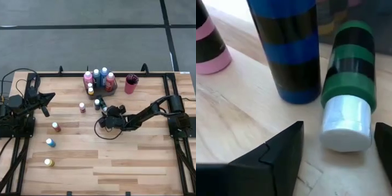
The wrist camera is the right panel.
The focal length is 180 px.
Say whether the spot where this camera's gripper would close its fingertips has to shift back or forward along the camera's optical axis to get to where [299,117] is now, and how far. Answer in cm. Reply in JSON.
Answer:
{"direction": "forward", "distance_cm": 2.1}

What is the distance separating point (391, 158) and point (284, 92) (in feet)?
0.253

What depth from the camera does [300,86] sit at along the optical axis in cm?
11.7

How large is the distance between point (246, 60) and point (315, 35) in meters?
0.098

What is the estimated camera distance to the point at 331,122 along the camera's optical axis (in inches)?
3.35

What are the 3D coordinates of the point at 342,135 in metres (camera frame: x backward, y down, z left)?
(-0.084, 0.018, -0.023)

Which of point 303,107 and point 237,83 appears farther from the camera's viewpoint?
point 237,83

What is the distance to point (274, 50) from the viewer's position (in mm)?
98

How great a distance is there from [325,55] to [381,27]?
0.054 meters

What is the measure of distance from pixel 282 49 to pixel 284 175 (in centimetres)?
6.1

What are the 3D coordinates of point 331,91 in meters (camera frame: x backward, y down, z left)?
(-0.096, -0.003, -0.021)

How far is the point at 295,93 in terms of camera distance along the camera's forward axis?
0.399 ft

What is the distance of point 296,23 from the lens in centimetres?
8.5

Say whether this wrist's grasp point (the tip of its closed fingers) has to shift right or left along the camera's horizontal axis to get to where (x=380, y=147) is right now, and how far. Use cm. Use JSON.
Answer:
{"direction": "right", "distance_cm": 1.8}

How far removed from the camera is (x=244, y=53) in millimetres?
186

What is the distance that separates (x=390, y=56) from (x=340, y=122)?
107 millimetres

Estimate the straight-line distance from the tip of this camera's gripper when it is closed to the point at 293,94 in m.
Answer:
0.040

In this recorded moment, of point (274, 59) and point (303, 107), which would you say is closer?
point (274, 59)

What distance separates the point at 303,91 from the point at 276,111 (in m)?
0.027

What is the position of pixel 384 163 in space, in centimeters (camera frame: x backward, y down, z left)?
(-8.6, 3.4, -4.7)

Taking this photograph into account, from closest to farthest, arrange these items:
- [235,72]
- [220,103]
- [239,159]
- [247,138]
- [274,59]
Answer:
[239,159]
[274,59]
[247,138]
[220,103]
[235,72]

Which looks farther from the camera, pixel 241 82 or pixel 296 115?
pixel 241 82

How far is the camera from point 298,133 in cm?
9.0

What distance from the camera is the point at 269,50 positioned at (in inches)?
3.94

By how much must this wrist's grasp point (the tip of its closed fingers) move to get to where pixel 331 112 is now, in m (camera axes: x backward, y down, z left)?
(0.016, -0.012, 0.010)

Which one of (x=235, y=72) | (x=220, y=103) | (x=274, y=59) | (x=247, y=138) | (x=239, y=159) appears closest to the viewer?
(x=239, y=159)

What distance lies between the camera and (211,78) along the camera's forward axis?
0.552ft
